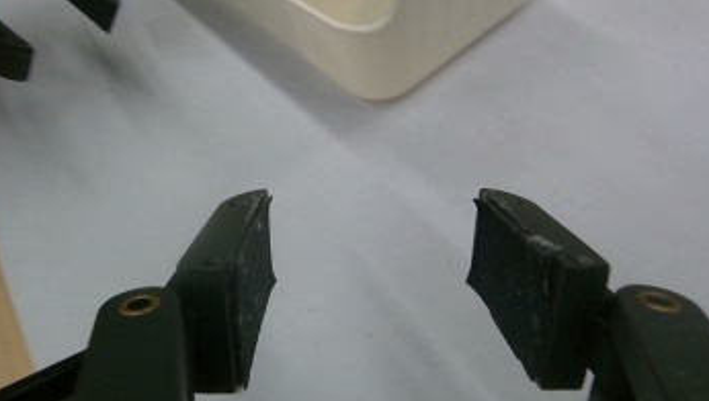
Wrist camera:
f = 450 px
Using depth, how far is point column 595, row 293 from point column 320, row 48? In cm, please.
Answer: ~17.1cm
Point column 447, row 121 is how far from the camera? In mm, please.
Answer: Depth: 210mm.
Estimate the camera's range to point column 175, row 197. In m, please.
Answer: I'd estimate 0.211m.
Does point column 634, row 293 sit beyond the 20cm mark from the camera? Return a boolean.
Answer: false
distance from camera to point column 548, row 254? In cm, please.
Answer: It's 7.5cm away.
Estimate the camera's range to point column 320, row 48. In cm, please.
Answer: 21.0cm.
